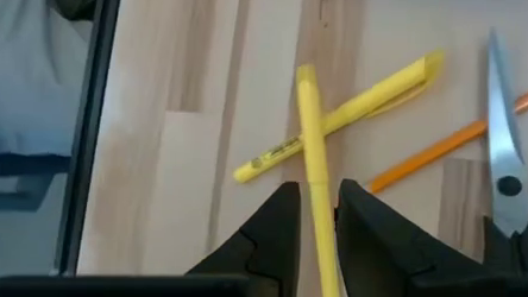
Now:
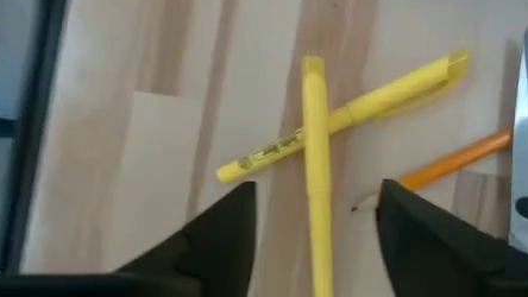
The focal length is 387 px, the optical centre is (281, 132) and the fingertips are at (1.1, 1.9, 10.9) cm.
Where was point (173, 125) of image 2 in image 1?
[197, 137]
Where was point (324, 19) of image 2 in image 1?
[317, 38]
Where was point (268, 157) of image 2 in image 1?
[275, 157]
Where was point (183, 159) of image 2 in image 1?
[206, 166]
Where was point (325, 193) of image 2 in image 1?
[322, 182]
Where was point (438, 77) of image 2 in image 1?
[417, 78]
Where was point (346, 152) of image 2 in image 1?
[343, 148]
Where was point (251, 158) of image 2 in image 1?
[261, 158]
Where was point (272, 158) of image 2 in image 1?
[280, 157]
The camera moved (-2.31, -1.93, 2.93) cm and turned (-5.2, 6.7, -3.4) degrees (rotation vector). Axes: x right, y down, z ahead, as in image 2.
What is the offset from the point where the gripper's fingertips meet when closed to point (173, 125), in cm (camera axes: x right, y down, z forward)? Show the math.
Match in image 1: (197, 137)
Lens distortion: small
With the camera's turn undone = (197, 137) rotated by (5.2, -6.7, 3.4) degrees = (149, 95)
Shift in y = 95 − 125 = -30 px
Pixels from centre = 95 − 132 = -37 px
Depth = (focal length × move down − pixels from centre × move ahead) / shift = (387 × (-1.93) − (-37) × 2.93) / (-30) = (-746.91 − (-108.41)) / (-30) = -638.5 / (-30) = 21.3 cm
Right of the camera = (x − centre x) × depth / focal length = (173 − 281) × 21.3 / 387 = -5.9 cm
Down from the camera = (y − centre y) × depth / focal length = (125 − 132) × 21.3 / 387 = -0.4 cm
Offset = (right, down, depth) − fingertips = (-5.9, -0.4, 21.3) − (1.1, 1.9, 10.9) = (-7.0, -2.3, 10.4) cm
Would closing now pinch that exact spot? no
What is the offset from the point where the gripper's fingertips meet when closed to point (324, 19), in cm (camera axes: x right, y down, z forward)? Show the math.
Match in image 1: (317, 38)
Lens distortion: small
With the camera's turn undone = (317, 38) rotated by (5.2, -6.7, 3.4) degrees = (279, 1)
Shift in x = 279 − 324 = -45 px
Pixels from centre = 279 − 281 = -2 px
Depth = (focal length × move right − pixels from centre × move ahead) / shift = (387 × (-2.31) − (-2) × 2.93) / (-45) = (-893.97 − (-5.86)) / (-45) = -888.11 / (-45) = 19.7 cm
Right of the camera = (x − centre x) × depth / focal length = (324 − 281) × 19.7 / 387 = 2.2 cm
Down from the camera = (y − centre y) × depth / focal length = (19 − 132) × 19.7 / 387 = -5.8 cm
Offset = (right, down, depth) − fingertips = (2.2, -5.8, 19.7) − (1.1, 1.9, 10.9) = (1.1, -7.7, 8.8) cm
Would closing now pinch that exact spot? no
